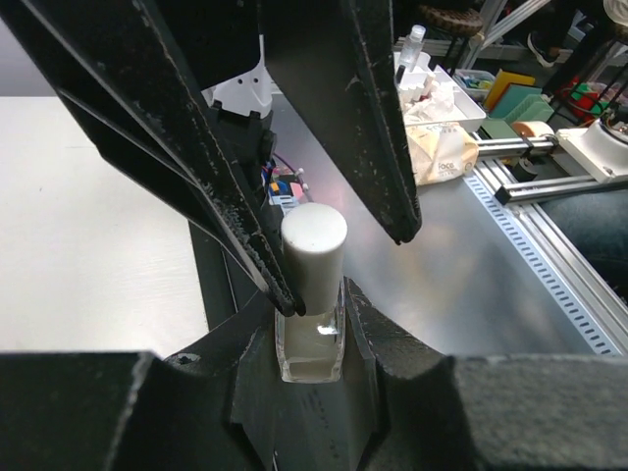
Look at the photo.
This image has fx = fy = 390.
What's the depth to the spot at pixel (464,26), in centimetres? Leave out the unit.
155.9
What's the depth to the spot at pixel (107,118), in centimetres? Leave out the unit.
9.5
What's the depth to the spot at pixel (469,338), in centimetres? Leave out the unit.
51.0
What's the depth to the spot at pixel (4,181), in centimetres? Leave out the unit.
51.0
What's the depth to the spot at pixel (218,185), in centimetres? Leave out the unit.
7.7
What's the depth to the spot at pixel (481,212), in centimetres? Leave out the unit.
67.4
